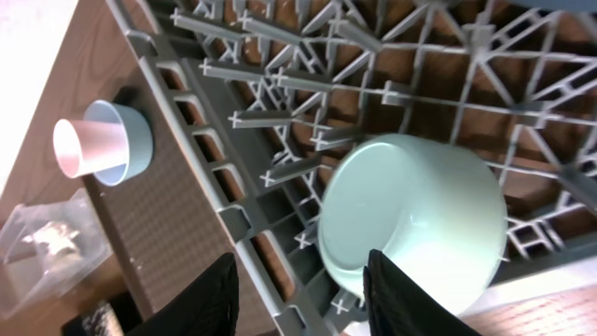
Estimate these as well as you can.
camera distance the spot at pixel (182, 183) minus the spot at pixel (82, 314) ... -19.0 centimetres
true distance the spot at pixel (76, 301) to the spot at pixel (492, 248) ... 83.8 centimetres
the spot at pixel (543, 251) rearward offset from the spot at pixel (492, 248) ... 6.0 centimetres
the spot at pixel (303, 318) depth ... 25.4 centimetres
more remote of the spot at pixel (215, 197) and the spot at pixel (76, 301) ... the spot at pixel (76, 301)
